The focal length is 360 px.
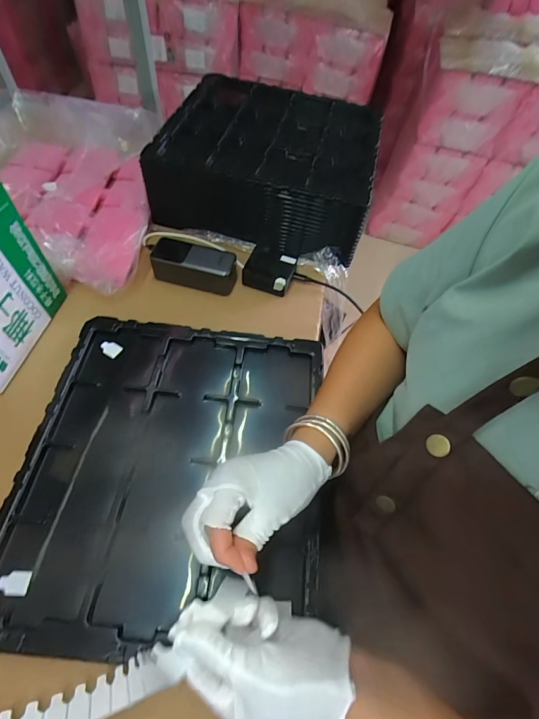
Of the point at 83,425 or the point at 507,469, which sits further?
the point at 83,425

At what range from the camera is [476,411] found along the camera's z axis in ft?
0.789

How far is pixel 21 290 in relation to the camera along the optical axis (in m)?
0.473

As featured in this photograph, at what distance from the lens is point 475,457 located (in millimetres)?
253

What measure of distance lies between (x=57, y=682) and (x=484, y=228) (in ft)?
1.724

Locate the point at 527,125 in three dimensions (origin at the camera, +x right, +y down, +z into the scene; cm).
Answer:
(96.2, -87.2, 134.5)

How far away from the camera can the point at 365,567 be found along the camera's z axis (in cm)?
31.1

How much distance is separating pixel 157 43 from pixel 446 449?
2.028m

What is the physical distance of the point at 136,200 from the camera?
0.628m

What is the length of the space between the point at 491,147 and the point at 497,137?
3.6 cm

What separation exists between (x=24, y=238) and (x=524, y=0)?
225.6 cm

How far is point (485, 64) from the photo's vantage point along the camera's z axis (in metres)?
1.332

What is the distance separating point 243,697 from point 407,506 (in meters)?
0.175

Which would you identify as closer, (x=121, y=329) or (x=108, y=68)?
(x=121, y=329)

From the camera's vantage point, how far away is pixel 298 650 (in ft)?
0.859

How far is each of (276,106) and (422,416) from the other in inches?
28.08

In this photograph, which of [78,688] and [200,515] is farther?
[78,688]

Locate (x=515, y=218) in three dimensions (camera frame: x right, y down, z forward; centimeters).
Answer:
(15.6, -8.9, 22.9)

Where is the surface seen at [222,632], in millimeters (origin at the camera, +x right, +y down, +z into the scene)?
(-36, 209, 276)

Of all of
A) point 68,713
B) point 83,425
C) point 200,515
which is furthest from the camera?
point 83,425

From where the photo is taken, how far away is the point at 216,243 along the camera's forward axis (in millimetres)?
639

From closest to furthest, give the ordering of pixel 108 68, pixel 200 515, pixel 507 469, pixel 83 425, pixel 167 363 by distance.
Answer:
pixel 507 469 → pixel 200 515 → pixel 83 425 → pixel 167 363 → pixel 108 68

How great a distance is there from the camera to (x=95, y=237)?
23.54 inches
